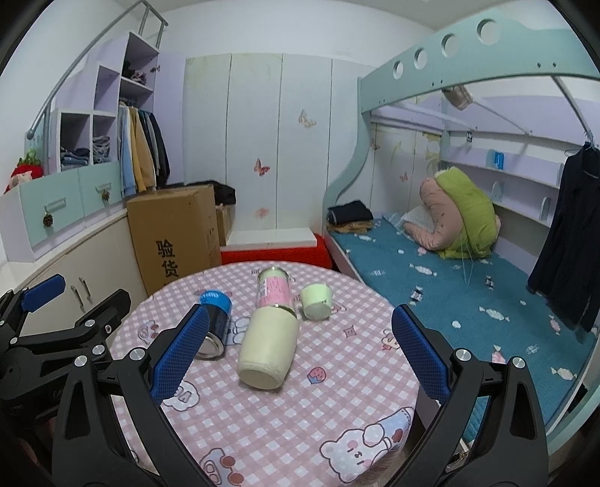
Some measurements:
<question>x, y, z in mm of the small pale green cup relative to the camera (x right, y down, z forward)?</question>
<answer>(30, 105, 396)</answer>
